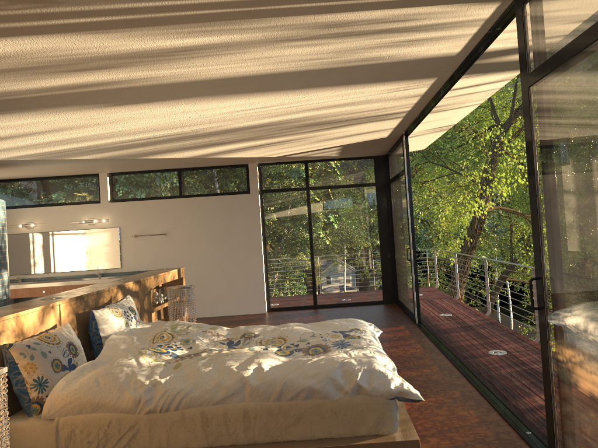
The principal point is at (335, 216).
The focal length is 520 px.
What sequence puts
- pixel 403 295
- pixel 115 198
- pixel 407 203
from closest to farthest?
pixel 407 203, pixel 403 295, pixel 115 198

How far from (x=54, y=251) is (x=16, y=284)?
79cm

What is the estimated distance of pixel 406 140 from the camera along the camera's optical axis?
687cm

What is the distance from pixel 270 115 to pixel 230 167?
15.2 ft

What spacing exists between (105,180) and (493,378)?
6.89 meters

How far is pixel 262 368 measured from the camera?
2765mm

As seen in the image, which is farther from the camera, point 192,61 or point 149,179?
point 149,179

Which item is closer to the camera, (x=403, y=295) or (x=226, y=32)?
(x=226, y=32)

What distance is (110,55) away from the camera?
91.1 inches

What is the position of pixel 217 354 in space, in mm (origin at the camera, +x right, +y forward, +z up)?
(-690, 3024, -813)

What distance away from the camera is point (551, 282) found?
2.55m

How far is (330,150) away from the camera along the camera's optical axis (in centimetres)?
675

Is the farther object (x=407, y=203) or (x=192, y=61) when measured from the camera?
(x=407, y=203)

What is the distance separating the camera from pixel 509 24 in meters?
3.18

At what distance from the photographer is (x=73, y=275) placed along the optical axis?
331 inches

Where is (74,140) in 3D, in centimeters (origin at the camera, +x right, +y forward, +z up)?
(-181, 358, 52)

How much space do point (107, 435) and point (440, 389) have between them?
8.10 feet

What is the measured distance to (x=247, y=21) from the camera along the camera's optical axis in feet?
7.51

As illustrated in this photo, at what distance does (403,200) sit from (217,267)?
337 centimetres

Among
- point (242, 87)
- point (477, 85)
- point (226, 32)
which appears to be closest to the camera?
point (226, 32)

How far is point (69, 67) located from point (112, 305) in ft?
6.52

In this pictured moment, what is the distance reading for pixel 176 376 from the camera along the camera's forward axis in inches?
108

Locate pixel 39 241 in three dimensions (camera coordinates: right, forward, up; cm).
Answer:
(-482, 842, -41)
